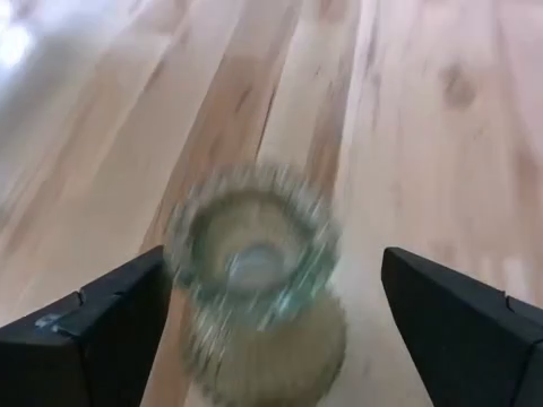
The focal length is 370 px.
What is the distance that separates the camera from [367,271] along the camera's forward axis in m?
0.17

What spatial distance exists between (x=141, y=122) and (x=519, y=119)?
0.737ft

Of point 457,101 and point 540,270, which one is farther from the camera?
point 457,101

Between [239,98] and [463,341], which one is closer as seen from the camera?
[463,341]

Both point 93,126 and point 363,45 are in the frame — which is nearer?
point 93,126

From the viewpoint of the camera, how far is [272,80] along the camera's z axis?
9.56 inches

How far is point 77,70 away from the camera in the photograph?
256 millimetres

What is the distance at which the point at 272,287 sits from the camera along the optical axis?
80 mm

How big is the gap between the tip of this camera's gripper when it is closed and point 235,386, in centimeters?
6.2

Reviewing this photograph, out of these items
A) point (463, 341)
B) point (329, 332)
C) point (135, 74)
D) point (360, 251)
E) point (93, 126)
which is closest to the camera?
point (463, 341)

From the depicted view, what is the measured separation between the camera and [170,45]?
0.27 m

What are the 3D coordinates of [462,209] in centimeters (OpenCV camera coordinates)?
(9.5, 0.3, 18.9)

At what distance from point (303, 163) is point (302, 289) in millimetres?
133

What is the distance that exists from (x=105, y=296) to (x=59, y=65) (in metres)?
0.26

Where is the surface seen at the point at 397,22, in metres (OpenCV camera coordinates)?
(0.091, -0.132, 0.272)

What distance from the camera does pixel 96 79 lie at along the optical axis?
25.0cm

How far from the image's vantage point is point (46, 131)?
0.23 metres

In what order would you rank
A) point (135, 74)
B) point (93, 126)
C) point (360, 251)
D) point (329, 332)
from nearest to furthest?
point (329, 332), point (360, 251), point (93, 126), point (135, 74)

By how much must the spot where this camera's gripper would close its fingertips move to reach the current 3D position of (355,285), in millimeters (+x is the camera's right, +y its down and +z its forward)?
(36, 17, 60)

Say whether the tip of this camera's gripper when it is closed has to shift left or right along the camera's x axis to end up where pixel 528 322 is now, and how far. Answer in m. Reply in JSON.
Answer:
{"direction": "right", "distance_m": 0.042}

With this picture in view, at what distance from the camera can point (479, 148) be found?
209 millimetres

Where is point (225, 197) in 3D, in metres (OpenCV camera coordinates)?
(-0.012, -0.002, 0.093)

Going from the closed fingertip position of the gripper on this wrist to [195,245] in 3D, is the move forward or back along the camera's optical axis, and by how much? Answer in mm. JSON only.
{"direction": "back", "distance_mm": 25}

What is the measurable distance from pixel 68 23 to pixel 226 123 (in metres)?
0.18

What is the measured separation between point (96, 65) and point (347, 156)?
0.631 feet

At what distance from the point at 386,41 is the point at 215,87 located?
0.12 meters

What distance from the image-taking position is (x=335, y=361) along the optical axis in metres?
0.15
